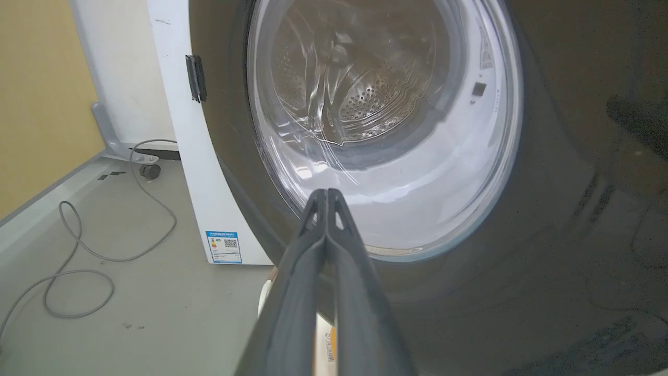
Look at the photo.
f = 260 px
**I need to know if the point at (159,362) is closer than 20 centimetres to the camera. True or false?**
false

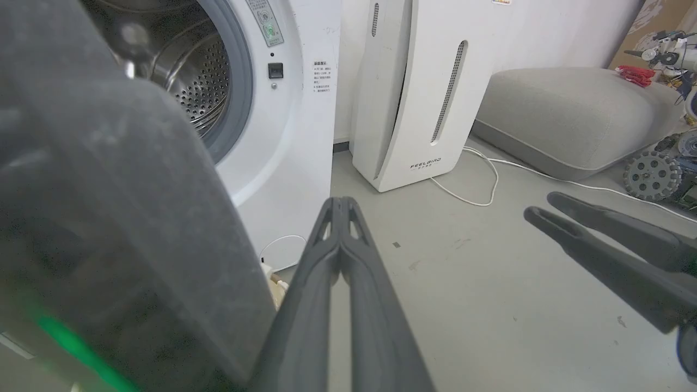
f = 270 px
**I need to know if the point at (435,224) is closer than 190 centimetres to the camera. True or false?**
true

